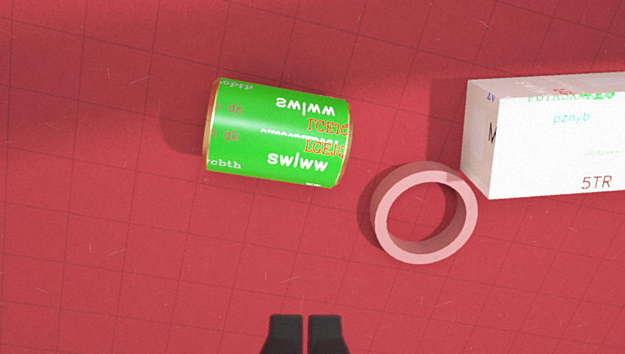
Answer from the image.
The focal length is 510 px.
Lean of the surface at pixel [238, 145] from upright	87 deg
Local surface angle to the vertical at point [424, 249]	0 deg
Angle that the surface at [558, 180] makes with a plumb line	90 deg
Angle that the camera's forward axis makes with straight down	24 deg
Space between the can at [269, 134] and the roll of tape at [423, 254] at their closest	2.1 in
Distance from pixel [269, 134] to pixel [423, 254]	8.1 in
